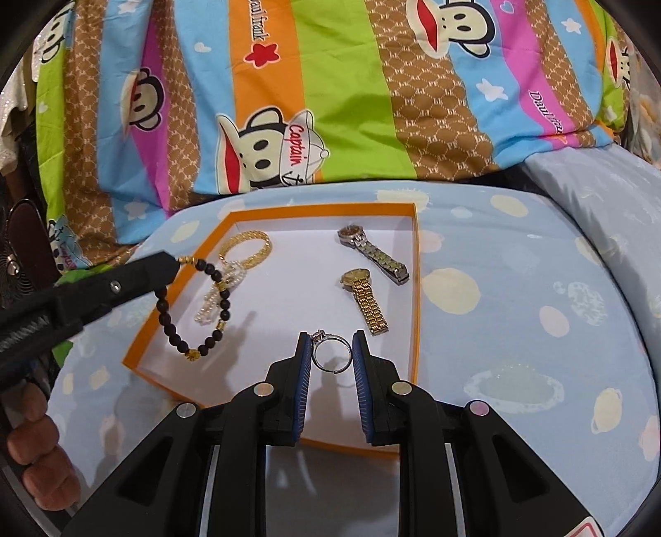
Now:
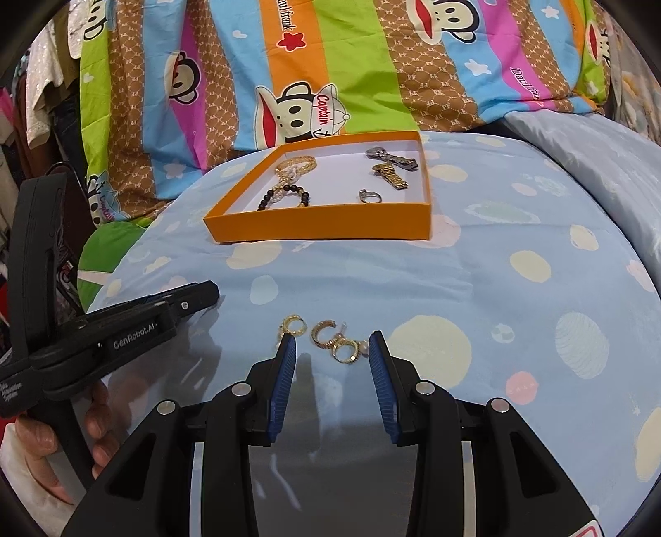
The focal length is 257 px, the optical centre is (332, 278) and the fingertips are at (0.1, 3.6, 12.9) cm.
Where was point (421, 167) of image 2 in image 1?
[413, 277]
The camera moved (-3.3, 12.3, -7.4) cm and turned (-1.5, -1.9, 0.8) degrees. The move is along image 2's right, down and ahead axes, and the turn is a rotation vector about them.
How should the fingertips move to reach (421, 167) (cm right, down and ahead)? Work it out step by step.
Same point in image 1: (413, 277)
Lens distortion: too large to triangulate
Estimated depth: about 26.5 cm
Right of the camera: about 10.3 cm
Down from the camera: about -12.8 cm
Offset = (right, down, depth) - fingertips = (10.3, -12.8, 26.5) - (0.1, 3.6, 12.9) = (10.2, -16.4, 13.6) cm
Between the fingers? no
